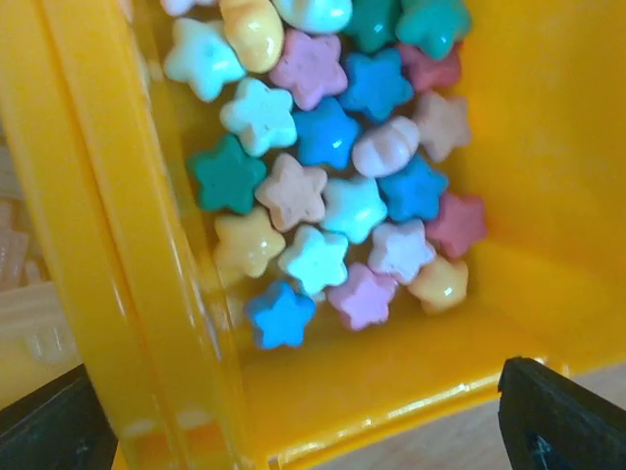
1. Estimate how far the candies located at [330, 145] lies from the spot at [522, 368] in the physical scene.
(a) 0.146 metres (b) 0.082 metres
(b)
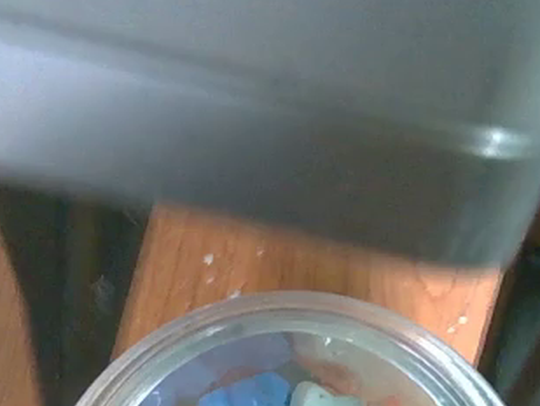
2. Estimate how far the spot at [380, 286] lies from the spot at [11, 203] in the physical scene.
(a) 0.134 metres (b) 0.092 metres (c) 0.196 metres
(a)
